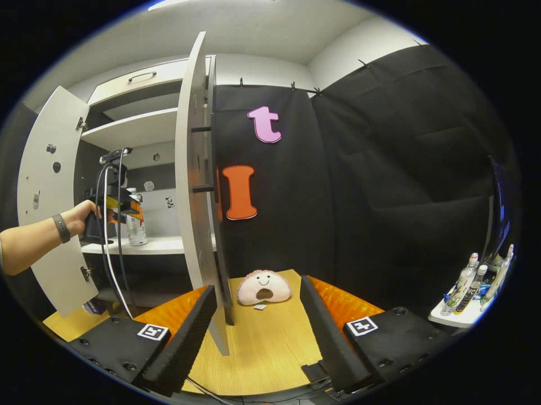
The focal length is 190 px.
What's the distance to pixel (x=314, y=113) from the camera position?
Answer: about 92.1 cm
Out of pixel (x=371, y=188) and pixel (x=279, y=101), which one is the farther away?
Answer: pixel (x=279, y=101)
Which is at less depth: pixel (x=302, y=158) or pixel (x=212, y=95)?
Answer: pixel (x=212, y=95)
What's the depth to pixel (x=256, y=147)?
Answer: about 83.8 cm
What is the depth value of pixel (x=295, y=139)?
Answer: about 88.8 cm
Can you estimate how far pixel (x=279, y=101) is from pixel (x=212, y=95)?
Answer: about 60.6 cm
From pixel (x=302, y=158), how far is pixel (x=314, y=113)?
Answer: about 34.6 cm
